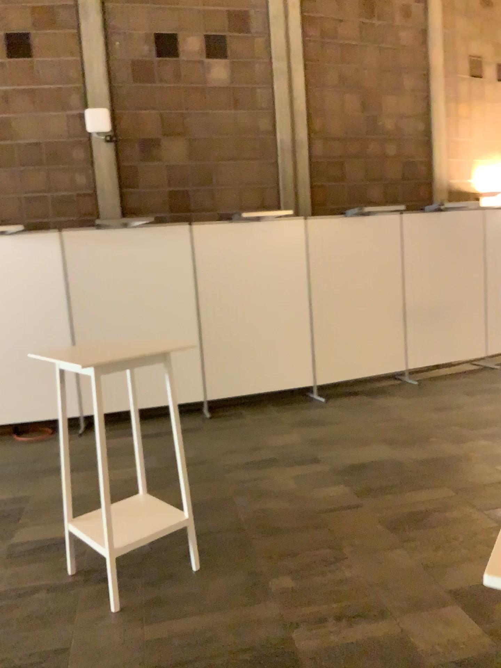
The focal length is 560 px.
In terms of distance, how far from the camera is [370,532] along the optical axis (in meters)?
3.12

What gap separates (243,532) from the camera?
3.21 metres

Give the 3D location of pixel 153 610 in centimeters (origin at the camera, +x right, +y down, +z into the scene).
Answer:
(-43, 129, 256)

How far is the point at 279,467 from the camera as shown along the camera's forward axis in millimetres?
4160

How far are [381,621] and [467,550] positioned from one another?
0.72m

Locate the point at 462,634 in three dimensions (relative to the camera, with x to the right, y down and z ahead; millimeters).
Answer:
(862, 1247, 2275)

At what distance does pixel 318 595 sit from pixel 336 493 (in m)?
1.09

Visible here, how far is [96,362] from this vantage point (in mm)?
2656

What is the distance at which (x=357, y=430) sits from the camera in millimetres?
4883

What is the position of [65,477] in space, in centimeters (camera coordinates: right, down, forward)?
(-93, 76, 284)

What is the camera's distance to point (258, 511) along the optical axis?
346cm

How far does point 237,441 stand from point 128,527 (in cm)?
207

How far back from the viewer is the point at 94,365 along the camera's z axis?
2646mm

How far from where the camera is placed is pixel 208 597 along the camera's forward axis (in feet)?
8.63

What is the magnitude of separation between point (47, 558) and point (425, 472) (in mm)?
2480

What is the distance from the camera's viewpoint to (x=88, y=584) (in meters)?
2.78
